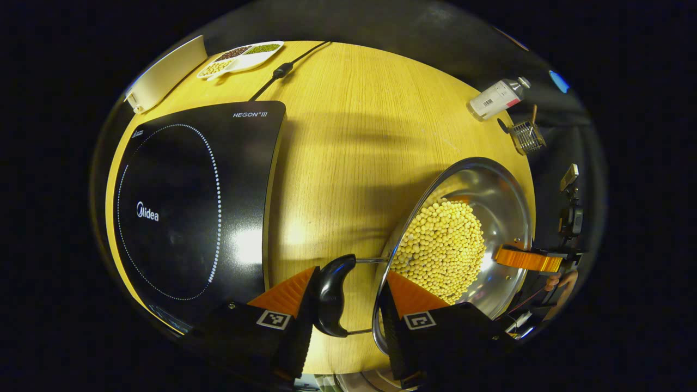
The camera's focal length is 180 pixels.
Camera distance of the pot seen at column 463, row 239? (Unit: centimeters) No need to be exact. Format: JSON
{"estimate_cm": 19}
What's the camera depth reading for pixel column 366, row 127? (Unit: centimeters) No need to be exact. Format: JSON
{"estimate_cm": 19}
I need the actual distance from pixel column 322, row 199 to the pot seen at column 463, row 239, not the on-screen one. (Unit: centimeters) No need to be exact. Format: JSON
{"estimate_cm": 19}
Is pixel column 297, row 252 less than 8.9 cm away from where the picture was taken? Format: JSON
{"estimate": false}
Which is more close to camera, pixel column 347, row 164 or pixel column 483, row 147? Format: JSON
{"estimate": "pixel column 347, row 164"}
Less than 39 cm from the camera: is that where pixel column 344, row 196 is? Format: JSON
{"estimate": true}
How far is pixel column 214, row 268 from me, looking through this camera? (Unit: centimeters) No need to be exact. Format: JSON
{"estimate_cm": 10}
